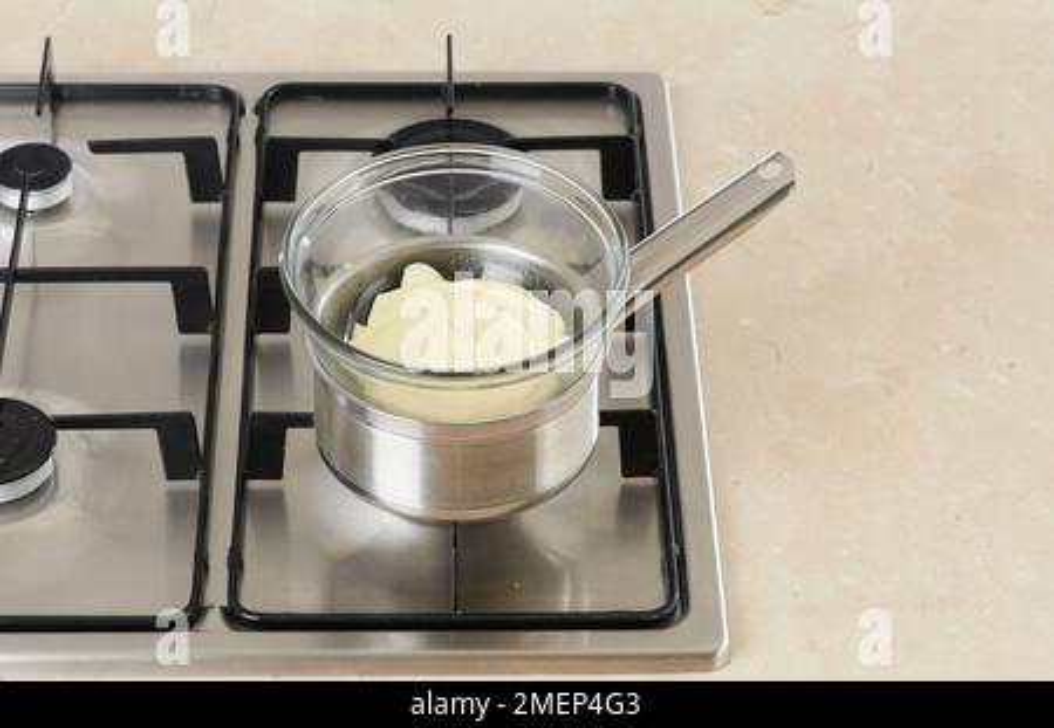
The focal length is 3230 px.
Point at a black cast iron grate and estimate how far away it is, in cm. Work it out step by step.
Pixel: (277, 324)
Edge pixels: (422, 85), (474, 628)
Apparent size = √((474 − 422)² + (628 − 85)²) = 545 px
Real size ≈ 32.8 cm
Depth = focal length × real size / apparent size = 3230 × 32.8 / 545 = 194.4 cm
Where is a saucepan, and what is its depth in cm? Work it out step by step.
Pixel: (481, 242)
Edge pixels: (317, 424), (781, 153)
Apparent size = √((781 − 317)² + (424 − 153)²) = 537 px
Real size ≈ 30.6 cm
Depth = focal length × real size / apparent size = 3230 × 30.6 / 537 = 184.1 cm
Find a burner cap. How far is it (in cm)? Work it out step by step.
Pixel: (450, 190)
Edge pixels: (389, 139), (518, 207)
Apparent size = √((518 − 389)² + (207 − 139)²) = 146 px
Real size ≈ 8.9 cm
Depth = focal length × real size / apparent size = 3230 × 8.9 / 146 = 196.9 cm
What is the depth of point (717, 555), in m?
1.833
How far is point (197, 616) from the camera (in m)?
1.794
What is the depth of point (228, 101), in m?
2.097
